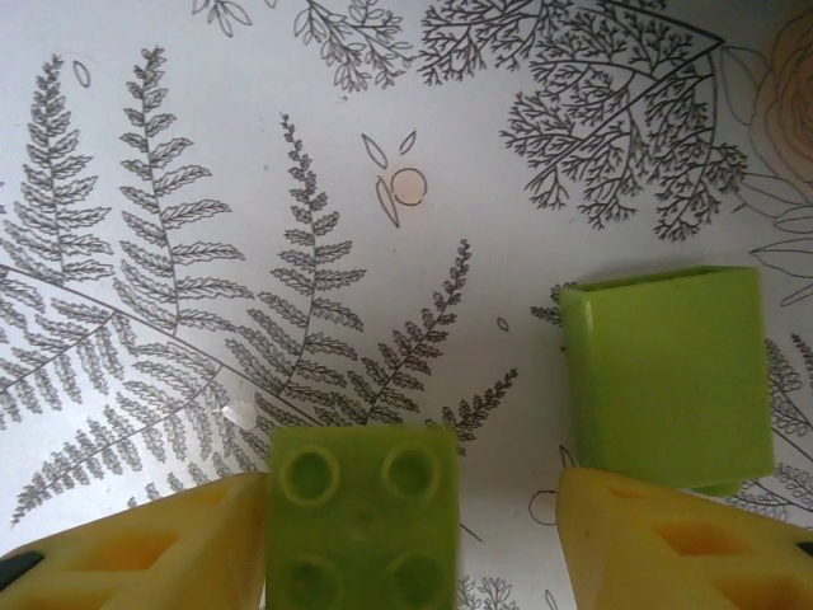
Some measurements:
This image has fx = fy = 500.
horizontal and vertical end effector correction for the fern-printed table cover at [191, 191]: left: 4.5 centimetres, up: 5.1 centimetres
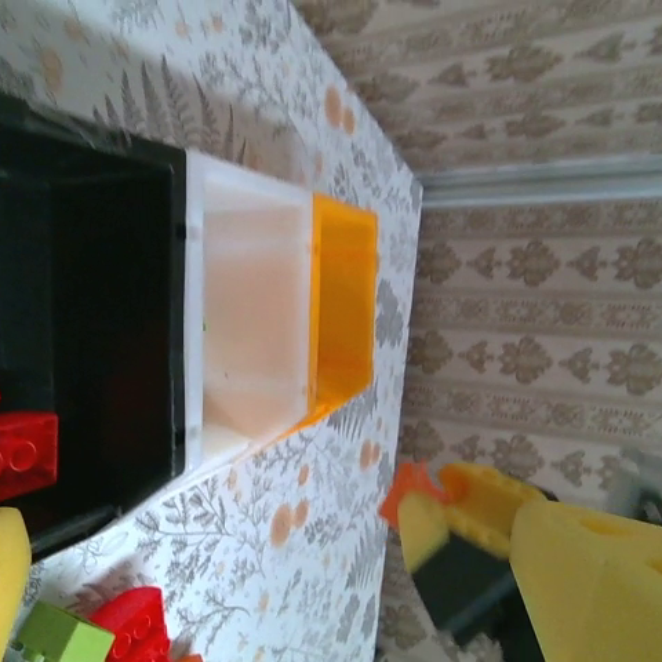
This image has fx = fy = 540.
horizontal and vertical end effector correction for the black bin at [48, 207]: left: 10.4 centimetres, up: 1.3 centimetres
